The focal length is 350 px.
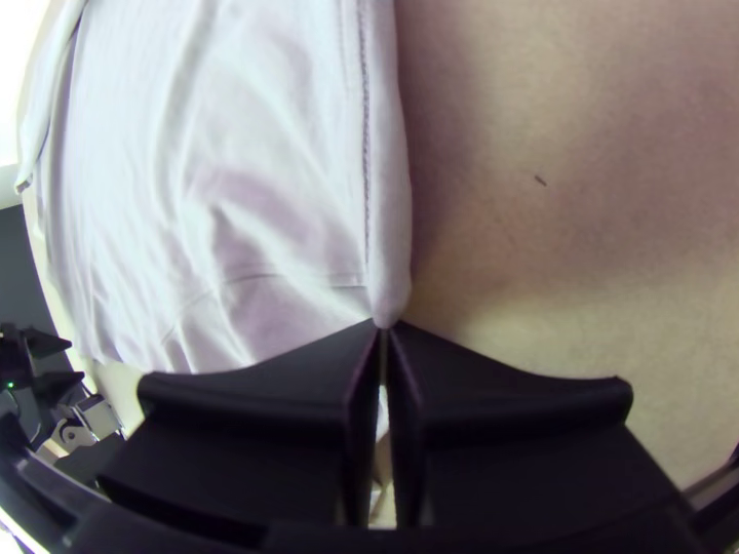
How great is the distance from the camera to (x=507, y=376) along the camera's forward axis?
56 mm

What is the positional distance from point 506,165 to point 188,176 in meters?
0.129

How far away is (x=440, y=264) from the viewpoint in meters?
0.106

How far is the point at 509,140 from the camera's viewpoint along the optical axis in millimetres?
84

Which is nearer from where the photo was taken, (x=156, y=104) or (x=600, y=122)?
(x=600, y=122)

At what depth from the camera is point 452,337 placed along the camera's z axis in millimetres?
114

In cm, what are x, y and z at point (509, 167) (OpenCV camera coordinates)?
(3.8, -2.9, 8.7)

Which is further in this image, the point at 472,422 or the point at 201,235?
the point at 201,235

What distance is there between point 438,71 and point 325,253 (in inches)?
2.65

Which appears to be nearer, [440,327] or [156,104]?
[440,327]

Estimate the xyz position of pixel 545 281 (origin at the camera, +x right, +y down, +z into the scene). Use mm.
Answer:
(51, 2, 94)

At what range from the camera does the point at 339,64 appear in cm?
9.1

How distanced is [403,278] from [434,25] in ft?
0.252

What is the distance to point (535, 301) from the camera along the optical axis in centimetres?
9.7

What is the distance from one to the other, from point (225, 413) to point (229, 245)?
4.32 inches

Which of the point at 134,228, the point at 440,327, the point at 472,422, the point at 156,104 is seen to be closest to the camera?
the point at 472,422

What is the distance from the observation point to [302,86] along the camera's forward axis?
100 mm

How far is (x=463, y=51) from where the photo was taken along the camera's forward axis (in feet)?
0.264

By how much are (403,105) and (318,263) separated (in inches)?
2.28

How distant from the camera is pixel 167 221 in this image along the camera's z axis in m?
0.157

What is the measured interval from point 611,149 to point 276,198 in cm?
10.8

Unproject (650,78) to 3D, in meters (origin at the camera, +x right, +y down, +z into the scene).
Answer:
(0.074, -0.050, 0.059)

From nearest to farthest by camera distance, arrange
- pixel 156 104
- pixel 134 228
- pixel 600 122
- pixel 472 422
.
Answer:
pixel 472 422 → pixel 600 122 → pixel 156 104 → pixel 134 228
